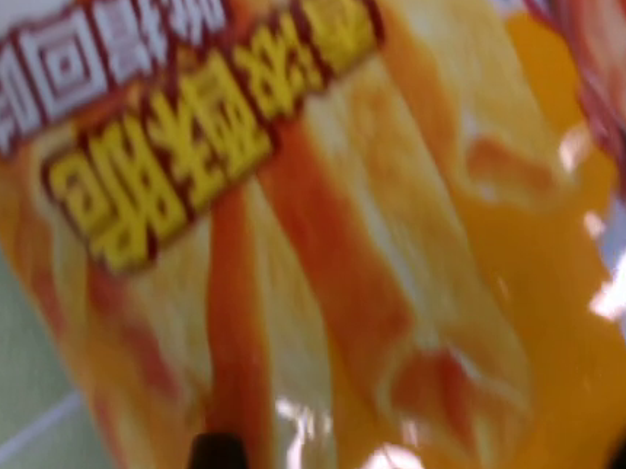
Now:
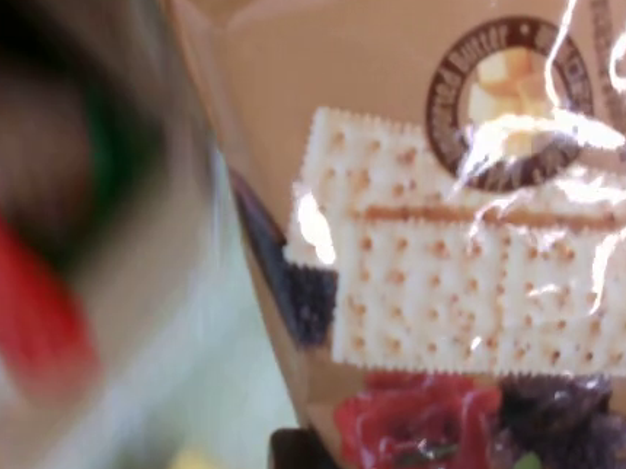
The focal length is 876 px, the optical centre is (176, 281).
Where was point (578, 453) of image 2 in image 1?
moved
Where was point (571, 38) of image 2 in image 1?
out of view
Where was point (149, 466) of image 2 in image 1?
out of view
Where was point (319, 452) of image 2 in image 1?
on the gripper
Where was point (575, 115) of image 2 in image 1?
out of view
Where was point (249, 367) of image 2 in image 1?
out of view
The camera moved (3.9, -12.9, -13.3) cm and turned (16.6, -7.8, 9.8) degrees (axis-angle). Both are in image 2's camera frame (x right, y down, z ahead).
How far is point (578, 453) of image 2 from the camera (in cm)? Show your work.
In image 1: it moved, so can't triangulate
Depth ~ 9.0 cm
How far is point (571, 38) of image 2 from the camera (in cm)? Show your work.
In image 1: out of view, so can't triangulate
Depth ~ 8.1 cm
